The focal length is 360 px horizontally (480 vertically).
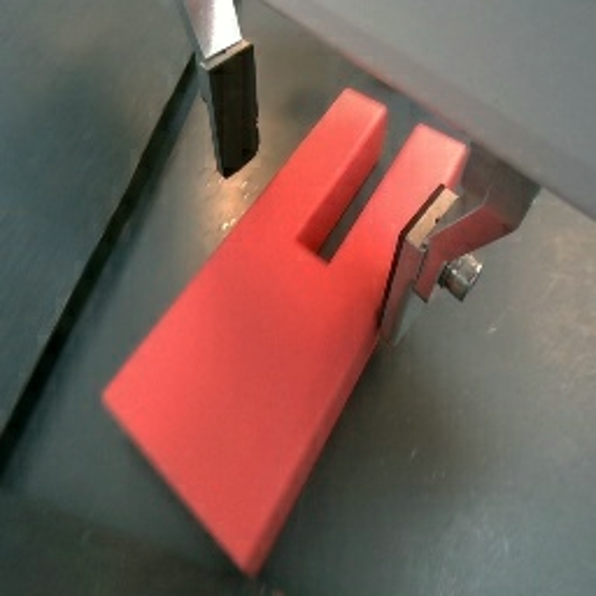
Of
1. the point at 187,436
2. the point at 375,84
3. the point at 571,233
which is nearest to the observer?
the point at 187,436

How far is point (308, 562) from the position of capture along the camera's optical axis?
0.115 m

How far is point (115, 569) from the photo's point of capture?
101 millimetres

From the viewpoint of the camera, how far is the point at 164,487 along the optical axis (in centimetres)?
12.7

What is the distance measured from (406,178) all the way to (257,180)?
0.253 feet

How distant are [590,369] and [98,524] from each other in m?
0.179

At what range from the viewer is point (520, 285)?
0.154 metres

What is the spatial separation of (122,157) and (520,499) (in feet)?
0.655

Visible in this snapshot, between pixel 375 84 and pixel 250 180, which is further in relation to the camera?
pixel 375 84

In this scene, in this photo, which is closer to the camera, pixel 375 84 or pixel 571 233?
pixel 571 233

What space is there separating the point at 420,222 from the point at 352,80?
15.0cm

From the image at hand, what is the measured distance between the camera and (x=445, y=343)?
0.145 m

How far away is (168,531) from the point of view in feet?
0.398

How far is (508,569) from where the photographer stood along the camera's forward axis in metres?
0.112

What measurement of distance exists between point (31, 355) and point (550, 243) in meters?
0.222

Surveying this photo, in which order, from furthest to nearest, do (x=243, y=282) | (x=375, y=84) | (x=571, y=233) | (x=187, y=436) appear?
1. (x=375, y=84)
2. (x=571, y=233)
3. (x=243, y=282)
4. (x=187, y=436)

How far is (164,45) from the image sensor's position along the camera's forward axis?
212 millimetres

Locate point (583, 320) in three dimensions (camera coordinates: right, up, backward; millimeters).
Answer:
(118, -7, -146)

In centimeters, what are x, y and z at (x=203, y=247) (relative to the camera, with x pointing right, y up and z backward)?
(-4.2, 1.8, -17.3)

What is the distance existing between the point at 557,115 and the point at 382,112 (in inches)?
5.21

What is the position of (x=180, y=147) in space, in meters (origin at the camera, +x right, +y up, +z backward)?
(-0.063, 0.064, -0.205)

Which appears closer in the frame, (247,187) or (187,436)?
(187,436)

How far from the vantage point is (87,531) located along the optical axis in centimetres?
11.1
